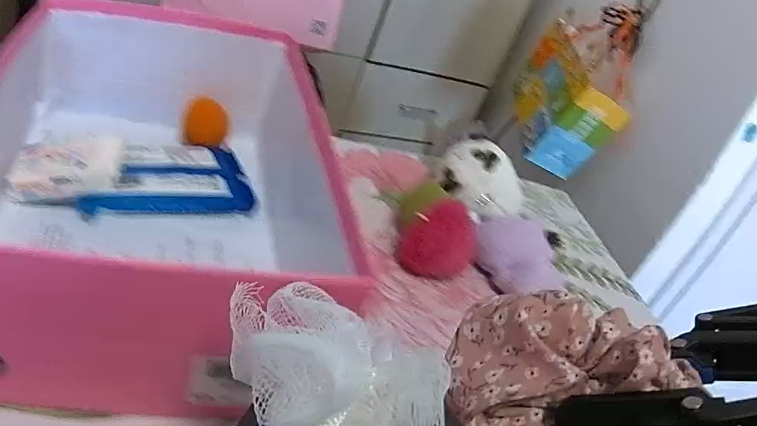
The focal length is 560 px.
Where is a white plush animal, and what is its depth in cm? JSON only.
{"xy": [478, 174], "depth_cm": 46.8}
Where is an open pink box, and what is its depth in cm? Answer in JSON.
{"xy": [130, 328], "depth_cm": 21.5}
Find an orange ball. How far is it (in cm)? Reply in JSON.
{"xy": [204, 117], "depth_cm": 42.2}
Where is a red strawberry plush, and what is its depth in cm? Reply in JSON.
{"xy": [435, 245], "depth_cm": 41.1}
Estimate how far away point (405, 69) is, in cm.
120.6
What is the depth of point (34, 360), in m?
0.218
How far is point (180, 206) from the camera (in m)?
0.372
